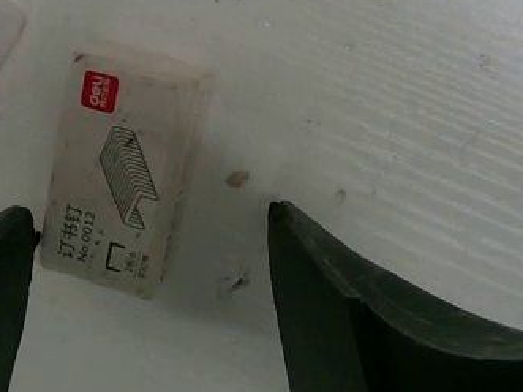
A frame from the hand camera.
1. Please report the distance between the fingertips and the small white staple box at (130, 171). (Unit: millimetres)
The small white staple box at (130, 171) lies roughly 13 mm from the fingertips.
